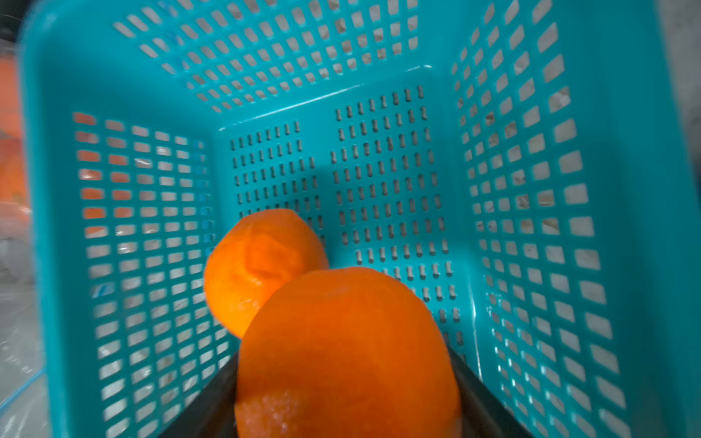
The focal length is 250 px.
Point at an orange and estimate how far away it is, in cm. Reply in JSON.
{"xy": [332, 364], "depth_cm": 7.1}
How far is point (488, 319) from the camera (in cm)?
17.6
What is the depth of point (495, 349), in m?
0.174
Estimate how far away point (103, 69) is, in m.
0.153
